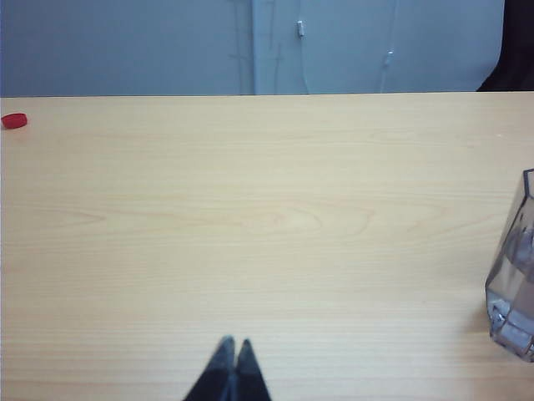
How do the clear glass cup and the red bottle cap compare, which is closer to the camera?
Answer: the clear glass cup
